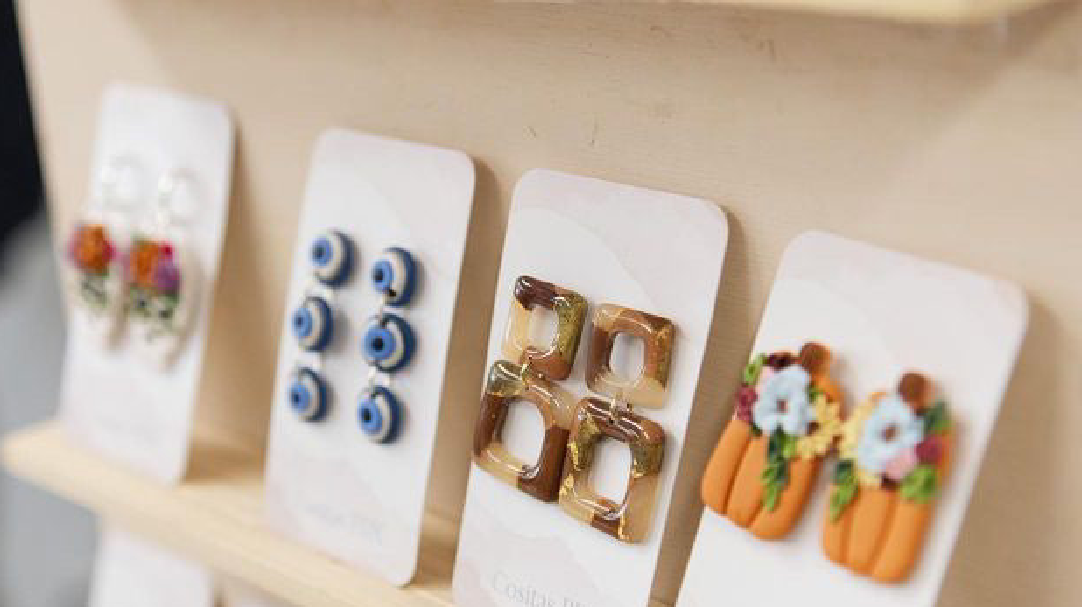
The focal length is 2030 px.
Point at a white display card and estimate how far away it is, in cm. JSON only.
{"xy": [797, 606], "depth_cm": 45.5}
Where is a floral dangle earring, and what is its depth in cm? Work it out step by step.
Location: (165, 272)
Endpoints: (156, 366), (175, 170)
Span in pixels = sqrt((175 - 156)**2 + (366 - 170)**2) = 197 px
True span ~ 5.6 cm
Depth = focal length * true span / span in pixels = 2030 * 5.6 / 197 = 57.7 cm
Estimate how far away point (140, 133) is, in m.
0.59
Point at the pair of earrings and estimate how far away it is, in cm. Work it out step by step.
Location: (578, 417)
Endpoints: (550, 284), (606, 532)
Span in pixels = sqrt((606 - 550)**2 + (532 - 284)**2) = 254 px
True span ~ 6.1 cm
Depth = focal length * true span / span in pixels = 2030 * 6.1 / 254 = 48.8 cm
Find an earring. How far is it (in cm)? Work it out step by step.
Location: (531, 389)
Endpoints: (517, 487), (547, 284)
Span in pixels = sqrt((547 - 517)**2 + (487 - 284)**2) = 205 px
True span ~ 5.0 cm
Depth = focal length * true span / span in pixels = 2030 * 5.0 / 205 = 49.5 cm
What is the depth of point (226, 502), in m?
0.58
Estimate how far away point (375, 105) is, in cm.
52.9
